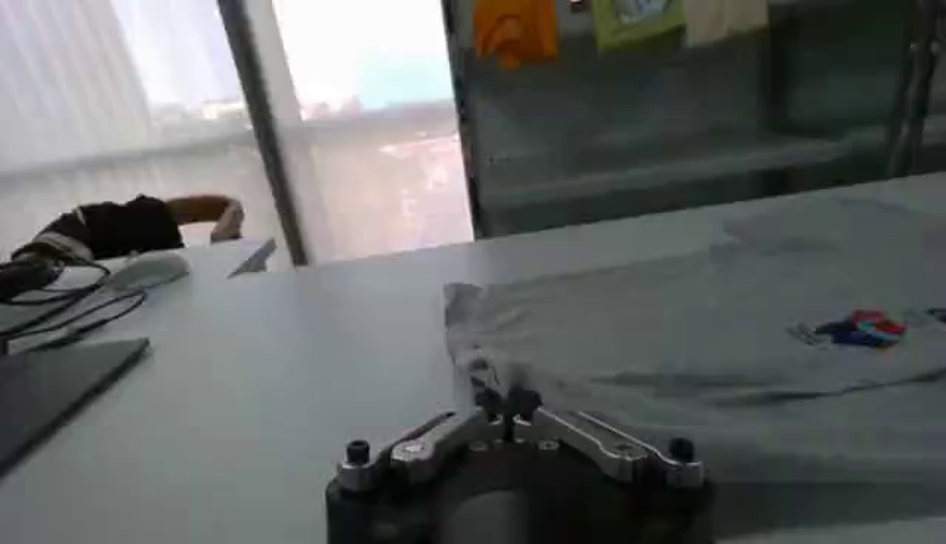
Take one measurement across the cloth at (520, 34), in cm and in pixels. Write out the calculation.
Physical span: about 17.7 cm
Endpoints: (475, 34), (556, 34)
Apparent span = 556 - 475 = 81 px
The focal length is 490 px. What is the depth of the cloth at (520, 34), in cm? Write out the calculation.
Depth = focal length * physical span / apparent span = 490 * 17.7 / 81 = 107.1 cm
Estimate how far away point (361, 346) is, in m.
0.432
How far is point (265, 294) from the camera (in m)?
0.588
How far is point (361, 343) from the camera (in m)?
0.438
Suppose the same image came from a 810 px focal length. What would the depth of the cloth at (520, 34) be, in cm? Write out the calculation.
Depth = focal length * physical span / apparent span = 810 * 17.7 / 81 = 177.0 cm
